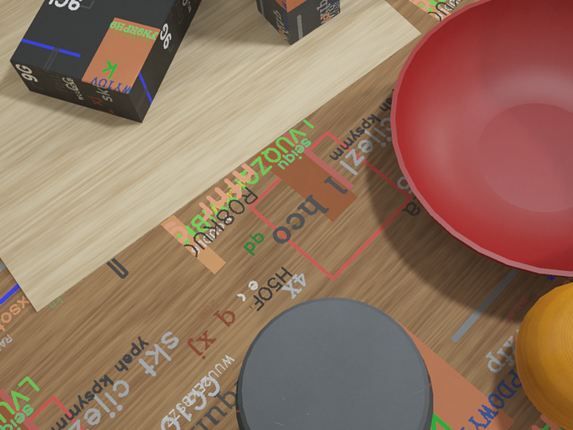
Query: Let me know the depth of the spot at x=533, y=265. Reply in plain English.
Result: The camera depth at the spot at x=533, y=265 is 44.8 centimetres.
Query: The spot at x=51, y=167 — depth? Reply in plain English.
Result: From where the picture was taken, the spot at x=51, y=167 is about 52.7 centimetres away.
Query: How far off is the spot at x=500, y=119 from the spot at x=51, y=167? Reply in plain English.
Result: The vector from the spot at x=51, y=167 to the spot at x=500, y=119 has a length of 29.9 centimetres.
Query: depth of the spot at x=306, y=345
Reply in plain English.
Result: Along the camera's viewing axis, the spot at x=306, y=345 is 32.5 centimetres out.
